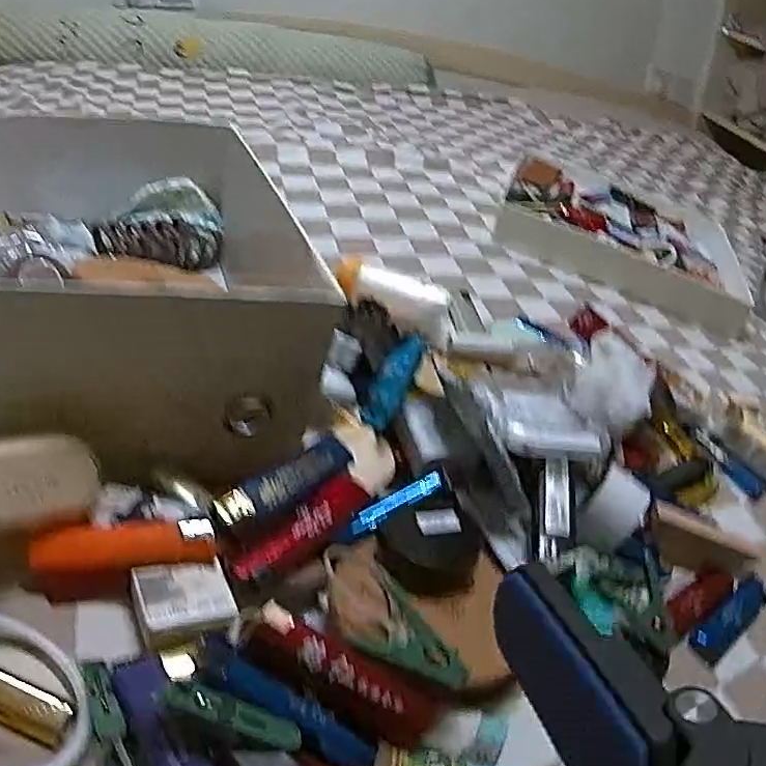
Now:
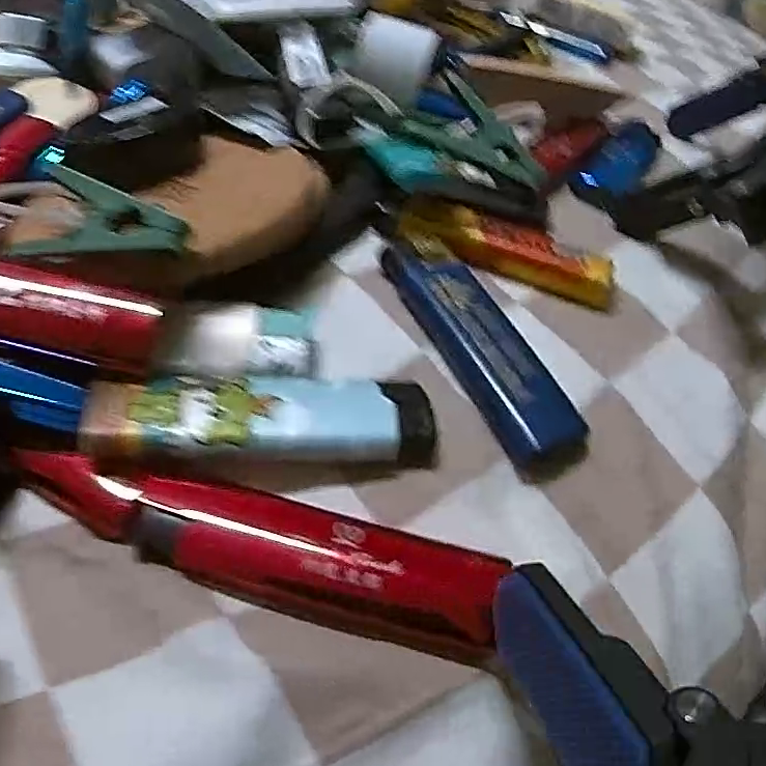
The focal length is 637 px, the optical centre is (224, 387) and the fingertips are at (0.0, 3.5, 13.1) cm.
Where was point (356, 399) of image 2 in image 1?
out of view
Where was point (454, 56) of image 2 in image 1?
[653, 508]
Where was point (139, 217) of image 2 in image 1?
[442, 653]
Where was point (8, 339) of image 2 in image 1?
[337, 703]
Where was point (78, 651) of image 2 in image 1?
out of view
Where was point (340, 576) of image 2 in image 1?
out of view
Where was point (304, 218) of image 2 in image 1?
[525, 659]
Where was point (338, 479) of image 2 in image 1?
out of view
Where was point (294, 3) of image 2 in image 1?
[563, 439]
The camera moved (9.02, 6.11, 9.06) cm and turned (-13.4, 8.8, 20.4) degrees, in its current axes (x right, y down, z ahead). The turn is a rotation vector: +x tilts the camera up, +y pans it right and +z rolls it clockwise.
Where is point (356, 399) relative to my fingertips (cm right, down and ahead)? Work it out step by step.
Same point in image 1: out of view, so can't triangulate
Depth ~ 14.5 cm
Right of the camera = (x - centre x) * depth / focal length = (356 - 224) * 14.5 / 637 = 3.0 cm
Down from the camera = (y - centre y) * depth / focal length = (399 - 387) * 14.5 / 637 = 0.3 cm
Offset = (right, down, depth) - fingertips = (3.0, 0.3, 14.5) - (0.0, 3.5, 13.1) = (3.0, -3.2, 1.4) cm
Between the fingers? no
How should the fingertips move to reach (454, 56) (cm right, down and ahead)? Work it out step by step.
Same point in image 1: (653, 508)
Lens distortion: too large to triangulate
Depth ~ 25.1 cm
Right of the camera ~ 10.6 cm
Down from the camera ~ -15.3 cm
Offset = (right, down, depth) - fingertips = (10.6, -15.3, 25.1) - (0.0, 3.5, 13.1) = (10.6, -18.8, 12.0) cm
Between the fingers? no
